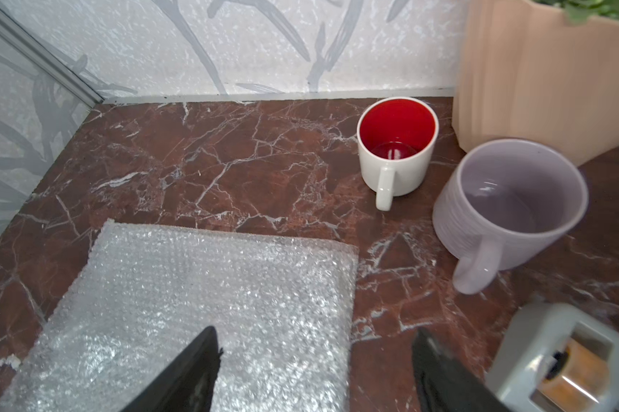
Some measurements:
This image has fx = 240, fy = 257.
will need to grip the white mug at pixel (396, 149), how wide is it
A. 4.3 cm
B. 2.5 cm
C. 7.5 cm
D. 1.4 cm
C.
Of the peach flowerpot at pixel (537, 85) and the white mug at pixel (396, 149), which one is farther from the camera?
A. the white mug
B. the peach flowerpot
A.
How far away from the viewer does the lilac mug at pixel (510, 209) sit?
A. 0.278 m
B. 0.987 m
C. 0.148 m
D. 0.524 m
A.
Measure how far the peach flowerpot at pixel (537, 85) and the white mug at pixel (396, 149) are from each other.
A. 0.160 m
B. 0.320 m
A.
